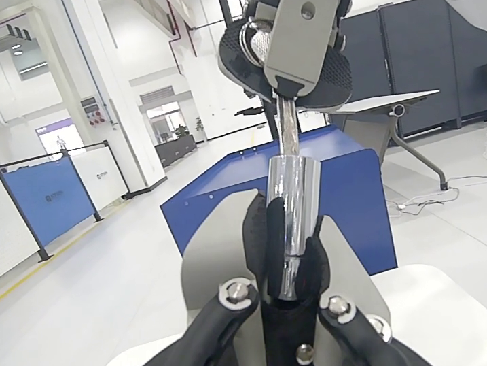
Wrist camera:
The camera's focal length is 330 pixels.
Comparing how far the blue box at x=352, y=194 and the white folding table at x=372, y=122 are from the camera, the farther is the white folding table.
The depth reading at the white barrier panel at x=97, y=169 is 5369mm.
